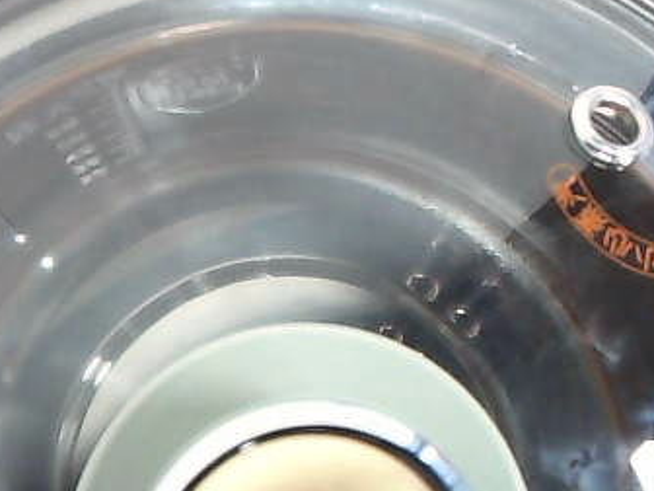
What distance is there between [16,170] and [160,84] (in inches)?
1.36

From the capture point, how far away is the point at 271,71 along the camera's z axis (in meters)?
0.185

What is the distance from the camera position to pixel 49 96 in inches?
7.10

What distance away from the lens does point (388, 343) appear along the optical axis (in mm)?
132

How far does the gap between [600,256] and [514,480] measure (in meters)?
0.057

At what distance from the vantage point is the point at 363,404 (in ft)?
0.420

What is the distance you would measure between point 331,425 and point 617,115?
91mm

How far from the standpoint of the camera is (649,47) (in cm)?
17.0

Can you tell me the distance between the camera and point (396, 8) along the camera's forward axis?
0.176 meters

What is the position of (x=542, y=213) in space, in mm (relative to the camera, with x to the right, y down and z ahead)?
(43, -6, 177)

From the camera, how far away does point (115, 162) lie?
0.630ft

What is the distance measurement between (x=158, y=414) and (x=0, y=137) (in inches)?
3.15

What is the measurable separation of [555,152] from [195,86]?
0.074 metres

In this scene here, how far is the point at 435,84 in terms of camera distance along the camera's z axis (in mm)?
179

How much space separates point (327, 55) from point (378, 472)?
0.326 feet

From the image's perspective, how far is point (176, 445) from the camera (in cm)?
12.8

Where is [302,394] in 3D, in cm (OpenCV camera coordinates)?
(-0.4, 2.2, 12.7)

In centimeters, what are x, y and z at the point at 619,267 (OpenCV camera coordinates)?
(5.7, 0.4, 17.4)
